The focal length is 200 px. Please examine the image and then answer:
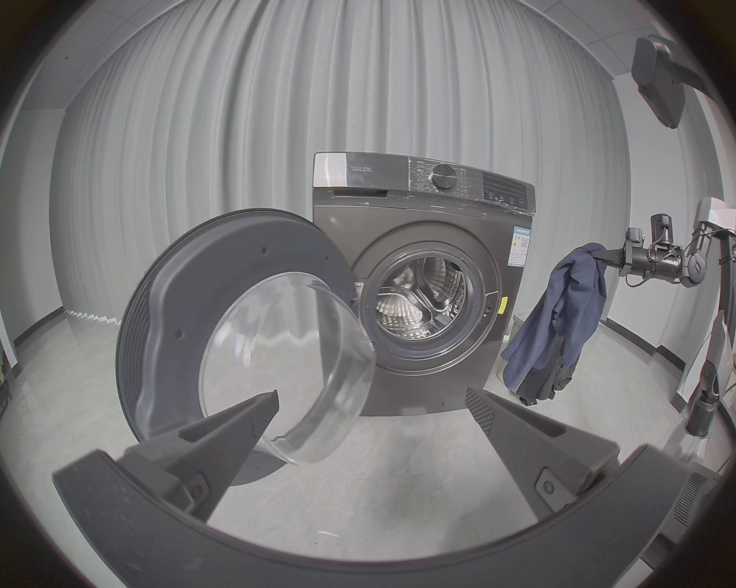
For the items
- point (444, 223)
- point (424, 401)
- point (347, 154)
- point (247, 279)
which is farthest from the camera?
point (424, 401)

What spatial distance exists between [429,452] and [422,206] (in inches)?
29.55

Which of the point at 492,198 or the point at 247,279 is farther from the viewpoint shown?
the point at 492,198

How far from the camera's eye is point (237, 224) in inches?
7.34

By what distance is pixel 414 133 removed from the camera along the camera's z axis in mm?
766

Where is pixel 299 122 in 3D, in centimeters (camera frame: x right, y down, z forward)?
(-31.6, -80.0, 72.3)

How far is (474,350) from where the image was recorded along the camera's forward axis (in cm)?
58.1

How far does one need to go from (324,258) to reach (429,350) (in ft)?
1.42

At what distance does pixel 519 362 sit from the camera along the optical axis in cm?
44.9

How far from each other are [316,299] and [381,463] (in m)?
0.58

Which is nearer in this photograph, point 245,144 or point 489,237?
point 489,237

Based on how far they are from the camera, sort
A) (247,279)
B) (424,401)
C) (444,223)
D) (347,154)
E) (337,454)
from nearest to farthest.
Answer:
(247,279) → (347,154) → (444,223) → (337,454) → (424,401)

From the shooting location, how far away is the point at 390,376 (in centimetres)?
60.0

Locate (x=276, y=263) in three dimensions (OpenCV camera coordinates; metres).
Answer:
(-0.116, -0.039, 0.238)

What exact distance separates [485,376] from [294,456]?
2.247 ft

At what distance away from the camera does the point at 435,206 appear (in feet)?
1.40

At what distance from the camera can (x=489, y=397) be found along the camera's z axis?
7.5cm

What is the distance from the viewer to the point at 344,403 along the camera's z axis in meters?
0.37

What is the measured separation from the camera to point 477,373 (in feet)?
2.03

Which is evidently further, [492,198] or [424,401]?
[424,401]

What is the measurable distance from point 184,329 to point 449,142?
1.16 metres

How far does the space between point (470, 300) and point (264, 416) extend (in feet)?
1.89

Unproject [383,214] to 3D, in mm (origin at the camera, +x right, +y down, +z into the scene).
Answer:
(37, -182, 434)
